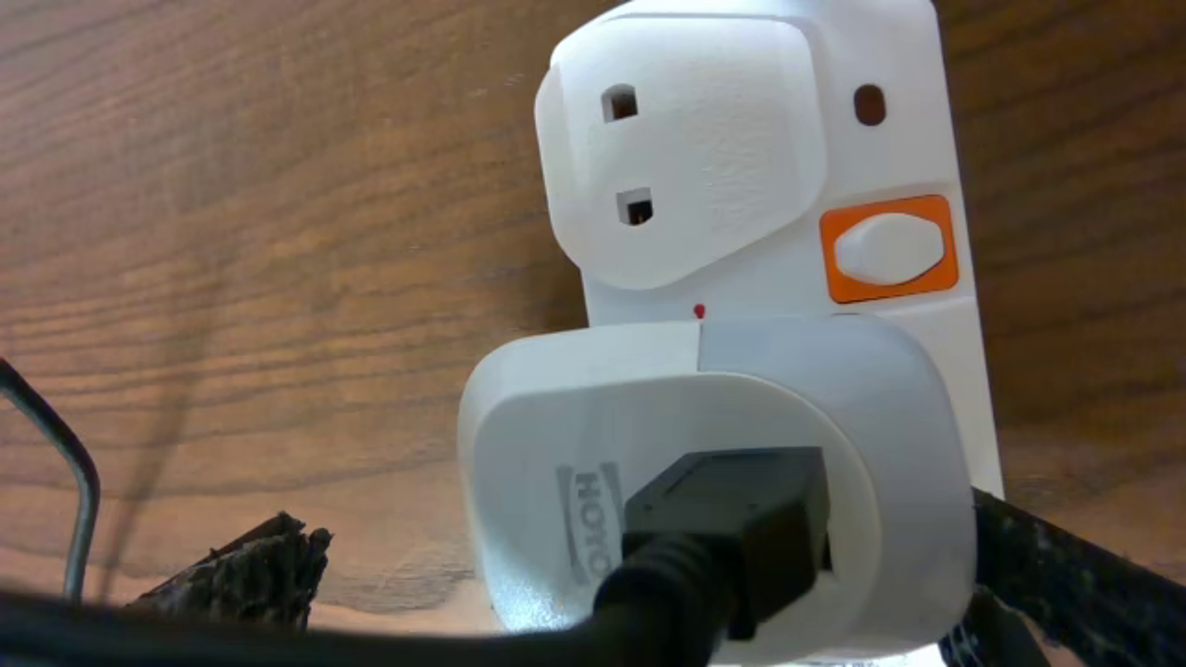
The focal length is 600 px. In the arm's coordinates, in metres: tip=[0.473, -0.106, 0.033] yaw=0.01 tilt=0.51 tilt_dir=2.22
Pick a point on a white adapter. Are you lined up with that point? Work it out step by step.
White adapter: at (747, 145)
Where the gripper would land: (586, 551)
Error right in the picture ≈ 0.024 m
Error up in the picture ≈ 0.065 m
Picture right, in the arm's axes = (cos(yaw), sin(yaw)) = (cos(0.01), sin(0.01)) = (1.000, 0.010)
Picture up, in the arm's axes = (-sin(yaw), cos(yaw)) = (-0.010, 1.000)
Move = error right · picture right + error up · picture up = 0.024 · (1.000, 0.010) + 0.065 · (-0.010, 1.000) = (0.023, 0.065) m
Goal = tip + move = (0.473, -0.106) + (0.023, 0.065) = (0.496, -0.041) m
Distance to move = √(0.023² + 0.065²) = 0.069 m
Lined up (within 0.02 m)? 0.069 ≥ 0.02, so no
